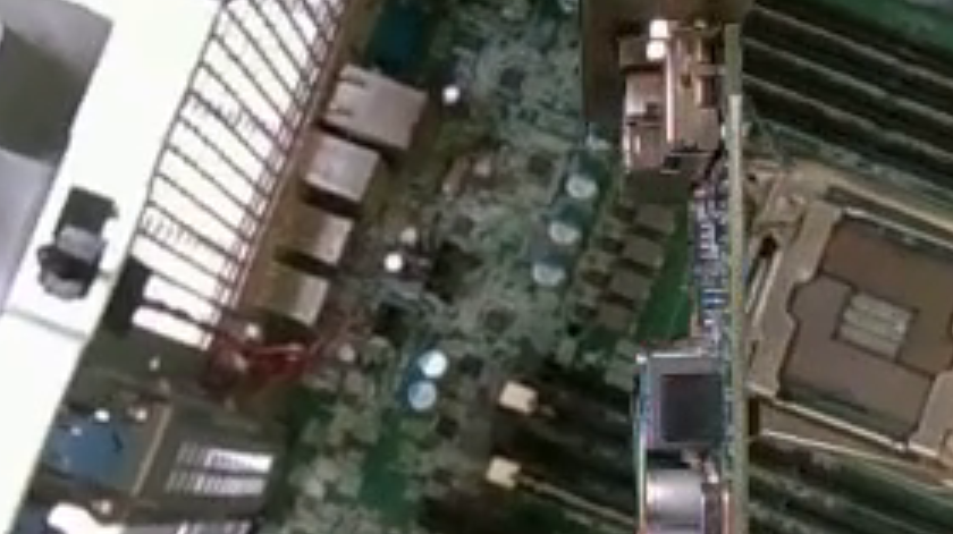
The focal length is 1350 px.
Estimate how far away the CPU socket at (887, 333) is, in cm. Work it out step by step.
Actual span ≈ 7.5 cm
Opposite edges: (844, 455), (933, 208)
Apparent span = sqrt((933 - 844)^2 + (455 - 208)^2) = 263 px
Depth = focal length * actual span / apparent span = 1350 * 7.5 / 263 = 38.5 cm
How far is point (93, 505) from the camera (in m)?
0.272
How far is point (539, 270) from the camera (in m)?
0.376
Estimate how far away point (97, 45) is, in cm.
40.3
